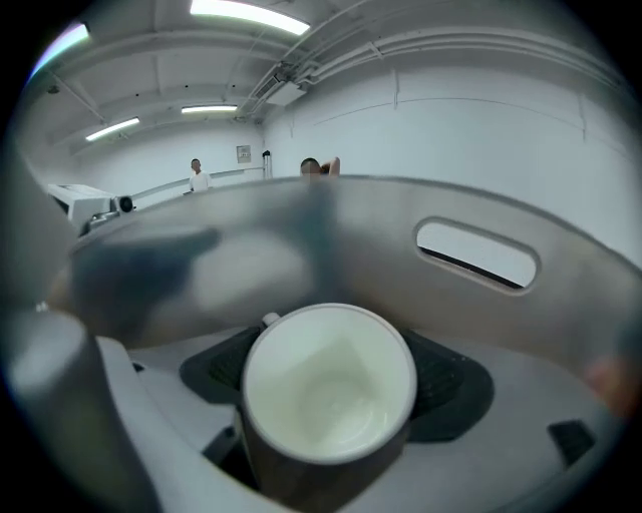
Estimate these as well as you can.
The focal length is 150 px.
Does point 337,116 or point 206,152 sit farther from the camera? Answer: point 206,152
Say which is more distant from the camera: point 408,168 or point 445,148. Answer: point 408,168
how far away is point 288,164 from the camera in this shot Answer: 3.46 m
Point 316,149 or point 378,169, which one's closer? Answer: point 378,169
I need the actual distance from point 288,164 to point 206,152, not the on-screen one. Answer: 2.39 m
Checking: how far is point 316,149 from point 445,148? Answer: 2.32 m
